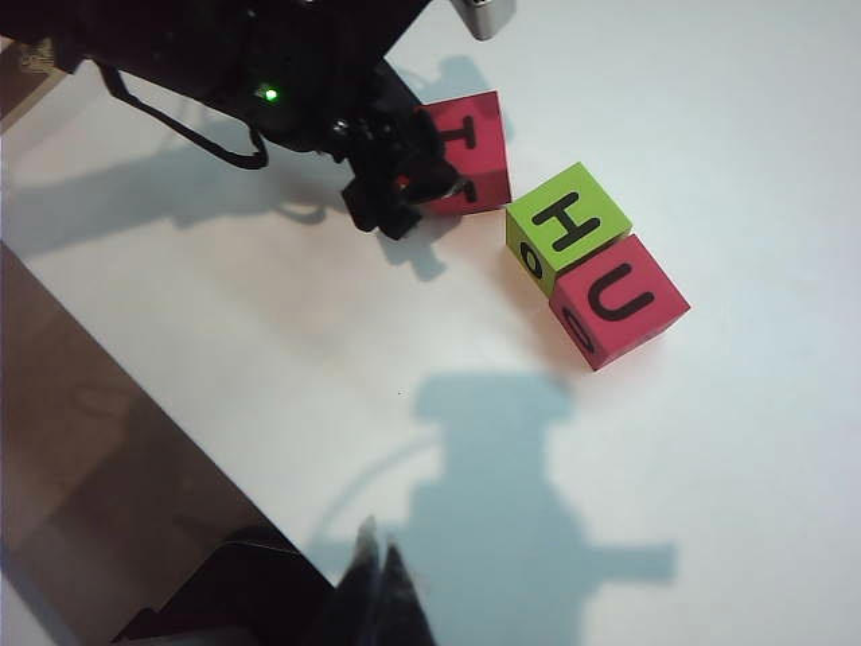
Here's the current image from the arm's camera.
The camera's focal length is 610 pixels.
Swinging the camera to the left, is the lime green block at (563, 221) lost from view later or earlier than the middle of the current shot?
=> earlier
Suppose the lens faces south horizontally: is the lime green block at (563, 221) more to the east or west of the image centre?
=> west
